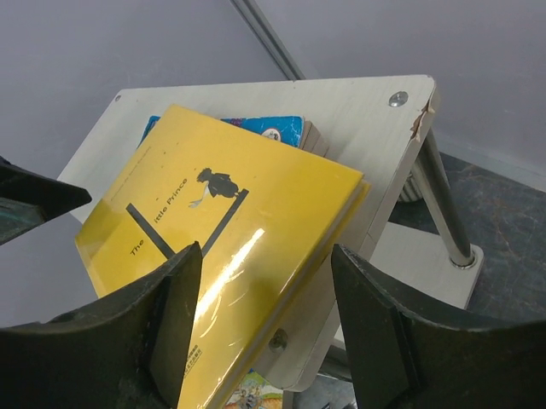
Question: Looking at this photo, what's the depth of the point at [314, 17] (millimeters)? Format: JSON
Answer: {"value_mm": 543}

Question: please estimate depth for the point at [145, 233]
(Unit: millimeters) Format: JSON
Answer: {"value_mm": 225}

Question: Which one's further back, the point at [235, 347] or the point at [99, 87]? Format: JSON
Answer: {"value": "point at [99, 87]"}

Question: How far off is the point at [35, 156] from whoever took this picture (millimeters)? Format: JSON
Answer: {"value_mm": 577}

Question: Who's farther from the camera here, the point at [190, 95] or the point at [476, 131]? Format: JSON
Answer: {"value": "point at [476, 131]"}

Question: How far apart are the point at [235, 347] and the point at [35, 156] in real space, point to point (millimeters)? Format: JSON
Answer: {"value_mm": 605}

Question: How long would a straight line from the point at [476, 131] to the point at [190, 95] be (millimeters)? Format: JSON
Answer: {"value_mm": 416}

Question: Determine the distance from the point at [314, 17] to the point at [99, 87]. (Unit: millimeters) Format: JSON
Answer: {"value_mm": 389}

